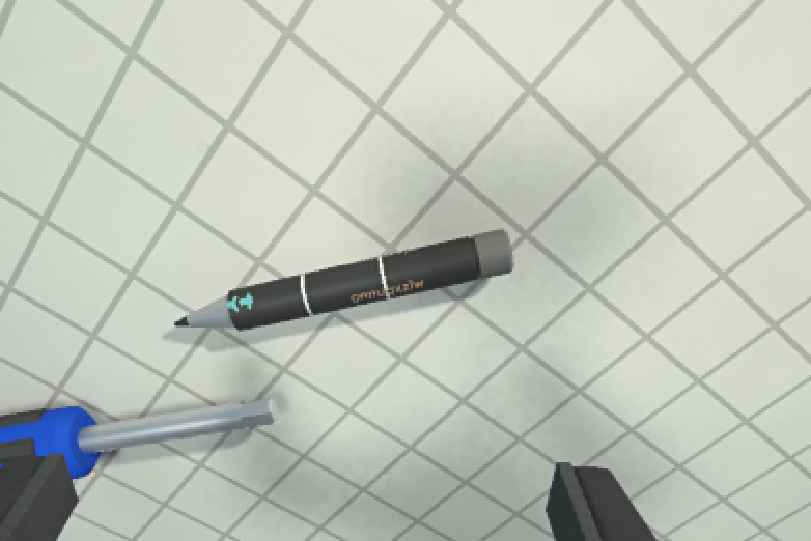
* **the screwdriver along-axis offset from the gripper tips:** 8 centimeters
* **lateral correction for the screwdriver:** left
* **pixel x=515, y=423 lateral displacement from the jaws:** 6 centimeters to the right
* **gap fingertips the marker:** 8 centimeters
* **TCP approach distance pixel x=741, y=291:** 9 centimeters
